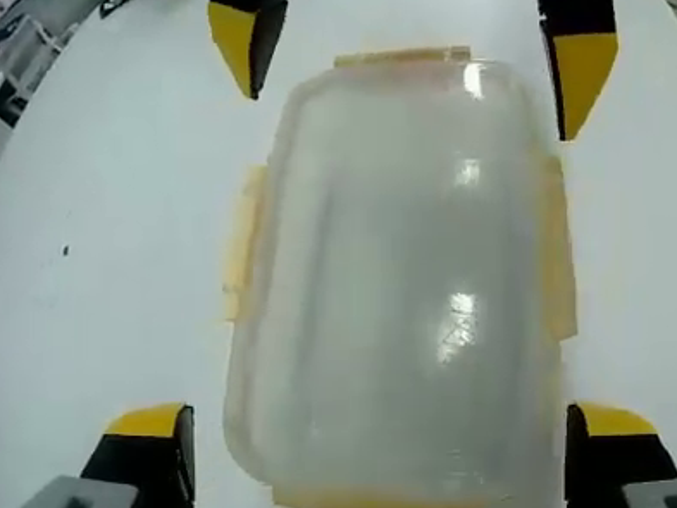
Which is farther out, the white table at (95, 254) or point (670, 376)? The white table at (95, 254)
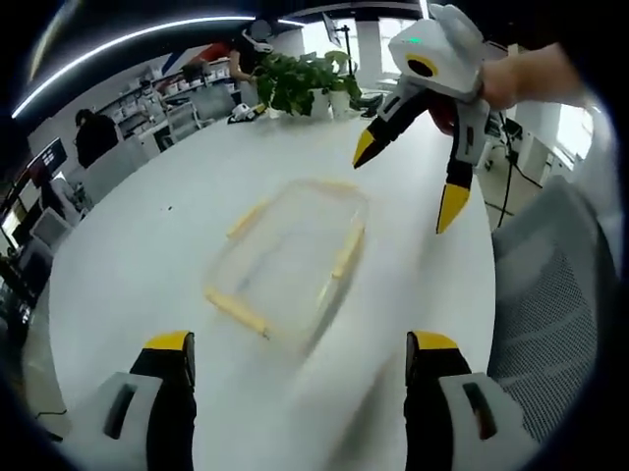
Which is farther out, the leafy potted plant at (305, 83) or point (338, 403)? The leafy potted plant at (305, 83)
